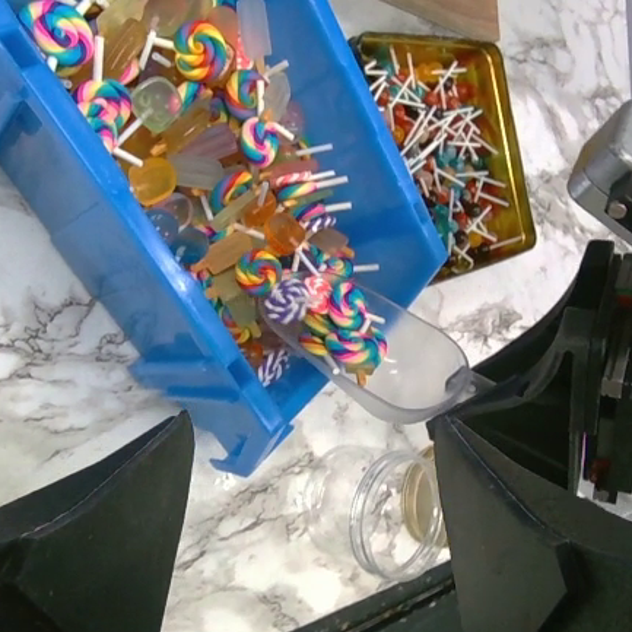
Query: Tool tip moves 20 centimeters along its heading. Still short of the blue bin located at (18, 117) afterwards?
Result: no
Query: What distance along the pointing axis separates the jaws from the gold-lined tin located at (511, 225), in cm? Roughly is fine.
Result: 33 centimeters
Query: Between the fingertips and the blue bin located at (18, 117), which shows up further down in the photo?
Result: the fingertips
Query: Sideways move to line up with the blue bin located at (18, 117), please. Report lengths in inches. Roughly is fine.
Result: 4 inches to the left
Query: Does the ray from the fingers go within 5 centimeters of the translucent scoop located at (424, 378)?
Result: no
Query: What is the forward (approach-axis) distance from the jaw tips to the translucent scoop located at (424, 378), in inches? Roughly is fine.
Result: 4 inches
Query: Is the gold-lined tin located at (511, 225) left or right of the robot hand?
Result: right
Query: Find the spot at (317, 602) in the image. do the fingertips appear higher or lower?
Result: higher
